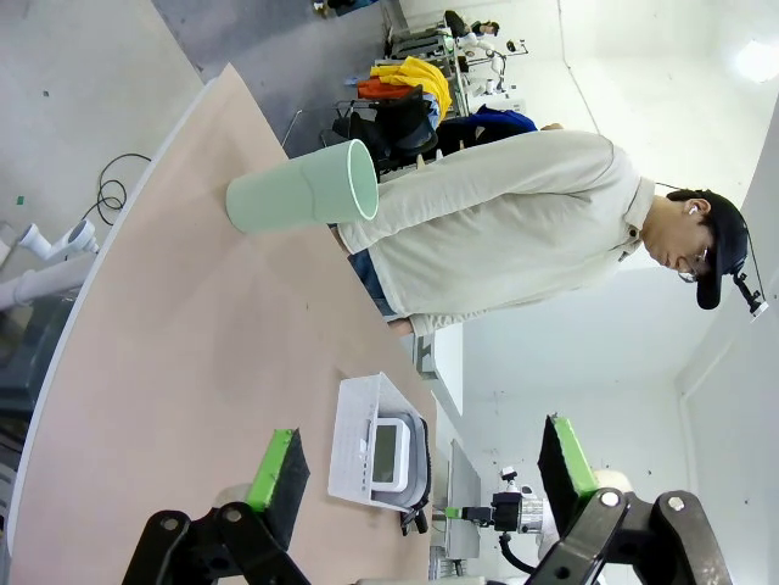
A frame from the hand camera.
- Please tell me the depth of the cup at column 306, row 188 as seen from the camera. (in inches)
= 17.1
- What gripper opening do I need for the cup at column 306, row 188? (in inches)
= 2.9
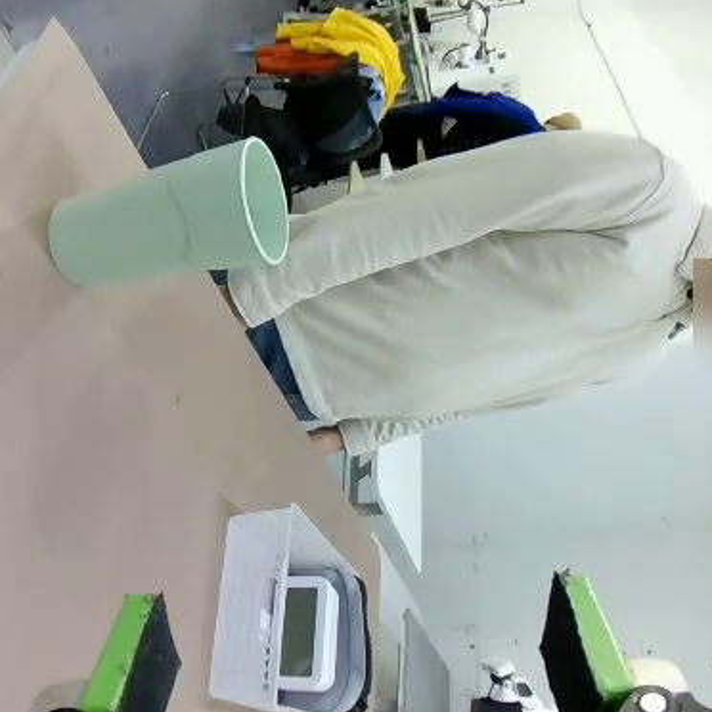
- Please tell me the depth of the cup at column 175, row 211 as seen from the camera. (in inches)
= 17.1
